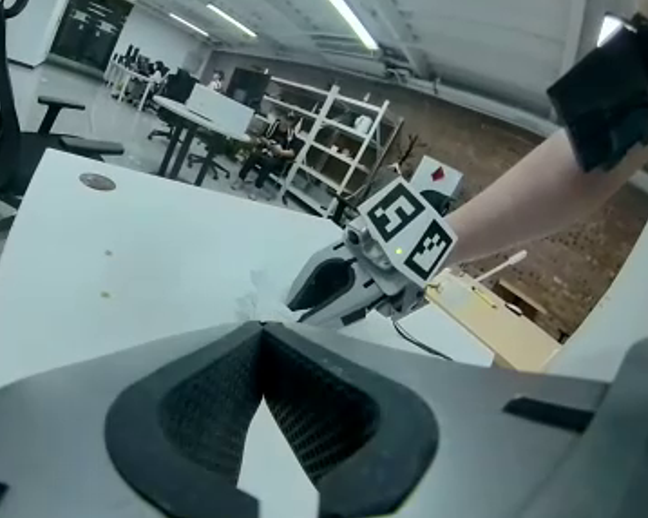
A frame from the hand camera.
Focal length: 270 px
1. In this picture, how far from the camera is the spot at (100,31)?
In this image, the depth of the spot at (100,31) is roughly 3078 mm.
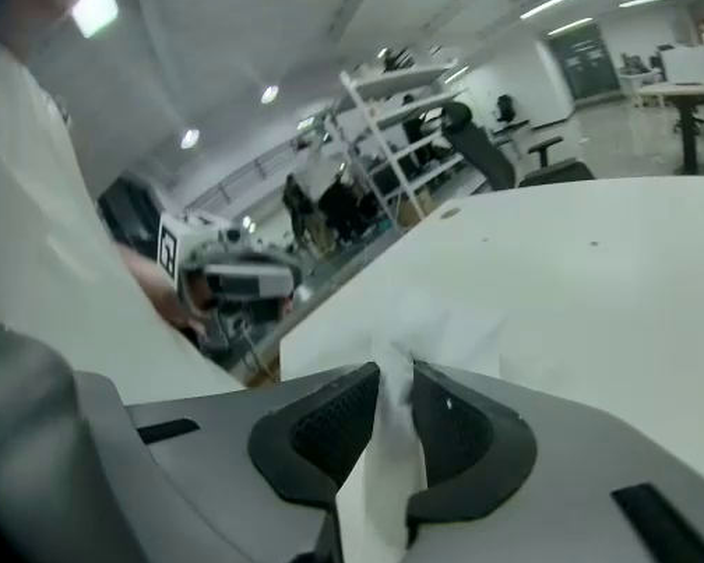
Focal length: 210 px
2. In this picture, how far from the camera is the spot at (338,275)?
In this image, the depth of the spot at (338,275) is roughly 2518 mm.
